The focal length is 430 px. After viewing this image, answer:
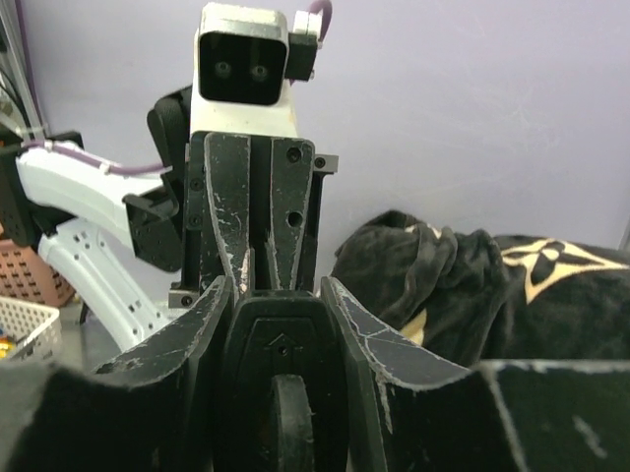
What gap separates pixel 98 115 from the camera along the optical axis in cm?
65.4

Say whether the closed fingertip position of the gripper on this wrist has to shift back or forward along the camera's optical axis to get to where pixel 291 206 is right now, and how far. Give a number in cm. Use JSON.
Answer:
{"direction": "forward", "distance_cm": 4.7}

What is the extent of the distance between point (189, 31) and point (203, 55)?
0.482 metres

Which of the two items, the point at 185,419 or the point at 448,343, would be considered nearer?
the point at 185,419

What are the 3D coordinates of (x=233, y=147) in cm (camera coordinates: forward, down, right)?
(19.6, -4.1, -3.8)

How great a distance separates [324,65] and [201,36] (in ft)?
1.621

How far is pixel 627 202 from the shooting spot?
2.555ft

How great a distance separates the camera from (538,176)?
0.748 metres

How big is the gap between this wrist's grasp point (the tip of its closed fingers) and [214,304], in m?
0.040

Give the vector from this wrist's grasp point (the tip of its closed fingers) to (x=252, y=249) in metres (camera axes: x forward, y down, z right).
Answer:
(0.036, -0.011, -0.015)

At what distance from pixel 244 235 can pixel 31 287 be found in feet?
2.463

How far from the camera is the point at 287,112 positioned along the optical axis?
0.219 meters

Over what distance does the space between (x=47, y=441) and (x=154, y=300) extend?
2.782 feet

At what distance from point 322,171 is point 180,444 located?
0.177 metres

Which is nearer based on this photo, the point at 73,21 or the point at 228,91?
the point at 228,91

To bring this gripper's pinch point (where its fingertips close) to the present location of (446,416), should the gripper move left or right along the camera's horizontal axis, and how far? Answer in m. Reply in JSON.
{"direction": "right", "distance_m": 0.026}

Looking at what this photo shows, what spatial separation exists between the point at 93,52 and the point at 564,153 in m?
0.765

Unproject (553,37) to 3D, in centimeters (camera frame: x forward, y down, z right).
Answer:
(64.5, -29.0, 34.8)

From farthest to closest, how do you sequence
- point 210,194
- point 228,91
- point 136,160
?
point 136,160, point 228,91, point 210,194

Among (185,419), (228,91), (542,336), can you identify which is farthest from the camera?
(542,336)

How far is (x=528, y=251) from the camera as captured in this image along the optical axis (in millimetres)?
542

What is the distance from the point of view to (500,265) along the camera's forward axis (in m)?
0.509

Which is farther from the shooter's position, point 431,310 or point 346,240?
point 346,240

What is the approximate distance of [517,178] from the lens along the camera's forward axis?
748 mm

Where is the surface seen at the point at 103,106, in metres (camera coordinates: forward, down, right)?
(0.648, -0.205, -0.334)

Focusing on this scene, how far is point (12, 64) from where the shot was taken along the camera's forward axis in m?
0.569

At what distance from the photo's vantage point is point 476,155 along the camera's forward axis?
0.725m
